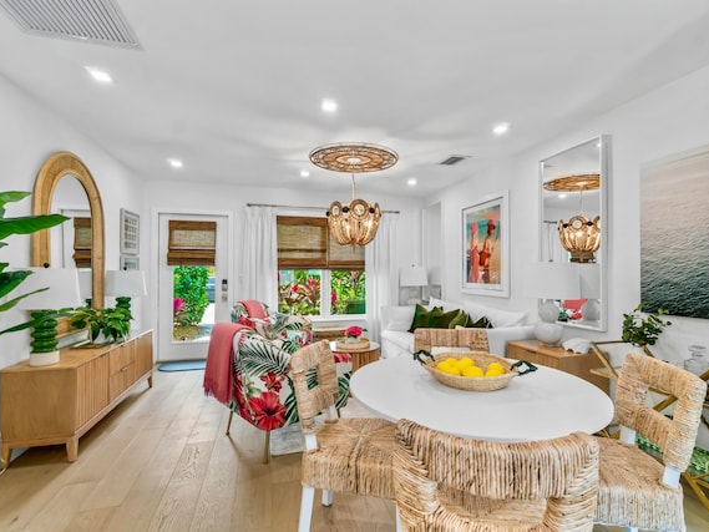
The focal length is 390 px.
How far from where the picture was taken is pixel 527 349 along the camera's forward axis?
320cm

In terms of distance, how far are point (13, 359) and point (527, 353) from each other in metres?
3.77

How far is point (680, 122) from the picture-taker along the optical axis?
2.44m

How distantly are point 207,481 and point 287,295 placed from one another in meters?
3.71

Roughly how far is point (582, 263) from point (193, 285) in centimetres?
482

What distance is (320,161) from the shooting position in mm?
3682

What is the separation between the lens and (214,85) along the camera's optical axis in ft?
8.72

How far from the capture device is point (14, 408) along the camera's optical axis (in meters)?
2.57

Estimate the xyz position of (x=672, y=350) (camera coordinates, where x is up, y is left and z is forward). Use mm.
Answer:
(-557, -2090, 2488)

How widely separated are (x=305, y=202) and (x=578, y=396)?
4938 mm

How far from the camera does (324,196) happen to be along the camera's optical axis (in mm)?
6025

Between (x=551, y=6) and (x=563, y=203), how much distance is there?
1.96 m

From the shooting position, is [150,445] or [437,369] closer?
[437,369]

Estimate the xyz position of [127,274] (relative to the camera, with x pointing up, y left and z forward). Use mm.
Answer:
(-87, 2246, 3958)

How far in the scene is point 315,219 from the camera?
6.03 m

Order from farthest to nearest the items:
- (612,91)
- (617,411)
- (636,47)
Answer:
(612,91)
(636,47)
(617,411)

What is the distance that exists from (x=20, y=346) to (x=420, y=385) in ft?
9.22

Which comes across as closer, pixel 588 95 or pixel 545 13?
pixel 545 13

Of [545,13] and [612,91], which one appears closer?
[545,13]

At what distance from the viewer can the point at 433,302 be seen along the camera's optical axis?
542 centimetres

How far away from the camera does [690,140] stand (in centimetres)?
238

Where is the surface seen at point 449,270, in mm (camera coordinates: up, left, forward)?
(-72, -1374, 5597)

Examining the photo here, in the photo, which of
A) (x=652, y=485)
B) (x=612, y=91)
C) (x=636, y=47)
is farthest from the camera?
(x=612, y=91)
